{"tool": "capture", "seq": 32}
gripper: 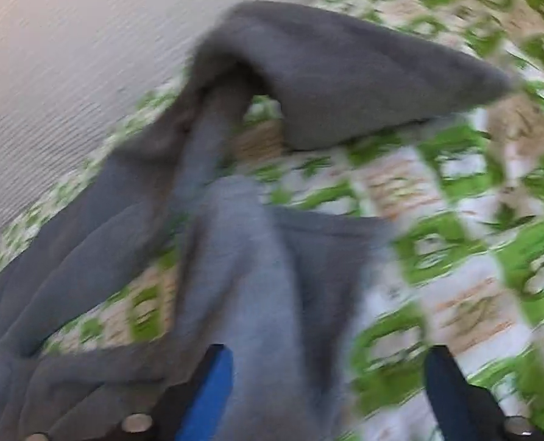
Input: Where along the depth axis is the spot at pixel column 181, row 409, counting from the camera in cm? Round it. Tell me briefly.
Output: Somewhere near 8 cm.
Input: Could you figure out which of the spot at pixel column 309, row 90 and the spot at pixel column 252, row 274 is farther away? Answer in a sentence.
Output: I'd go with the spot at pixel column 309, row 90.
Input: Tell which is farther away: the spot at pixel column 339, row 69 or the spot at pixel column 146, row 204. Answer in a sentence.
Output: The spot at pixel column 146, row 204 is farther.
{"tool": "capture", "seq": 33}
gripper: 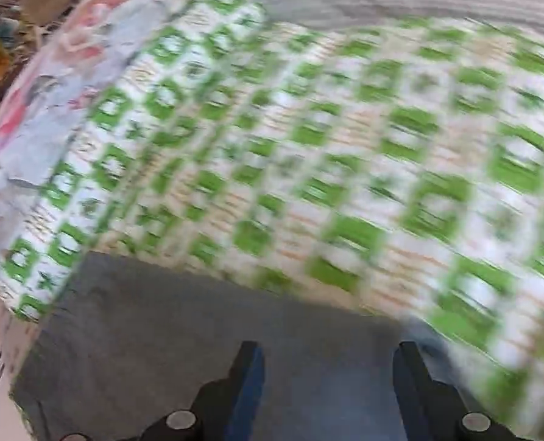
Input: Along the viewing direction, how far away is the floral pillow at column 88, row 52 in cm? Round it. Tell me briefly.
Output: 32 cm.
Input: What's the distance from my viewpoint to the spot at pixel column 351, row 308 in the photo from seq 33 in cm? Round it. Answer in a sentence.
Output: The camera is 19 cm from the spot at pixel column 351, row 308 in the photo from seq 33.
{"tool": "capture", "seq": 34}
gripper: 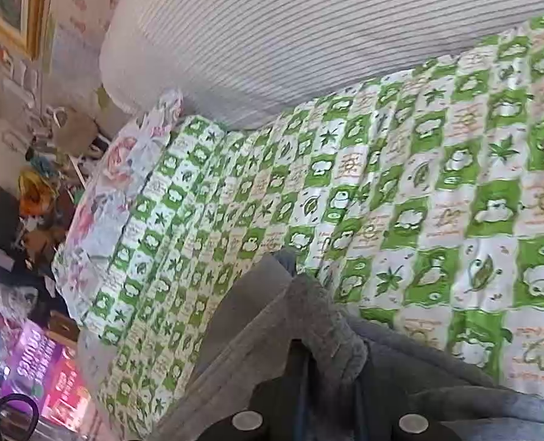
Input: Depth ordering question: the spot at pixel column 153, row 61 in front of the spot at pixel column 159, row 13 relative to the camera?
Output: nope
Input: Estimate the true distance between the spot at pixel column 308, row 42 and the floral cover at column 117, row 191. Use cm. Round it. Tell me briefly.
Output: Approximately 41 cm.
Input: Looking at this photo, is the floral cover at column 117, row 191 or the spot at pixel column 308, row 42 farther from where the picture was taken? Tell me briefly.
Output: Farther: the floral cover at column 117, row 191
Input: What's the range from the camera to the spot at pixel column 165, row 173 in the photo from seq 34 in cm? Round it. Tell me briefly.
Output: Estimated at 68 cm.
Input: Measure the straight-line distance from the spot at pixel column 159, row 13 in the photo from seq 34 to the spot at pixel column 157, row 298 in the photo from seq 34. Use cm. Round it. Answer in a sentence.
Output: It's about 50 cm.
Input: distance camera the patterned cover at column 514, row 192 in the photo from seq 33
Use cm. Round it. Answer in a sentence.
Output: I'd say 17 cm.
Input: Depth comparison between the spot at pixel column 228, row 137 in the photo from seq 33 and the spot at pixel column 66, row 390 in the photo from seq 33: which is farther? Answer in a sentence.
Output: The spot at pixel column 228, row 137 in the photo from seq 33 is deeper.
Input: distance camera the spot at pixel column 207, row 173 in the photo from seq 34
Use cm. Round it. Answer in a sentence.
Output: I'd say 70 cm.
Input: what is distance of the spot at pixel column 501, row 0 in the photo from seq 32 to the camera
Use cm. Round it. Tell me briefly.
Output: Estimated at 22 cm.
